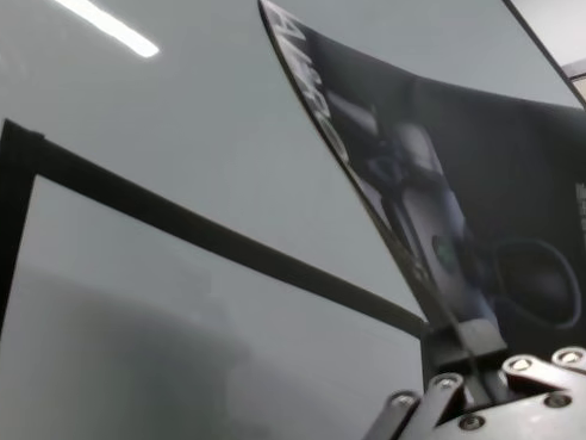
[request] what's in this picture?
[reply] a silver gripper at the bottom right is pinching a curved dark sheet with a picture printed on it, with a pale grey surface and a black-edged panel behind it.
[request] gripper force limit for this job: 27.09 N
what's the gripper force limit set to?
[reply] it's set to 27.09 N.
[request] does the spot at (540, 12) sit closer to the lens than the spot at (137, 167) does
(Y/N)
[reply] N.
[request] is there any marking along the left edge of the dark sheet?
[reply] yes, there's pale lettering running along that edge.
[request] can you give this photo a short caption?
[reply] a metal gripper holding a dark, glossy printed sheet near a pale surface.
[request] Depth estimate for the point near (203, 90), please. (Unit: millimetres)
[reply] 351
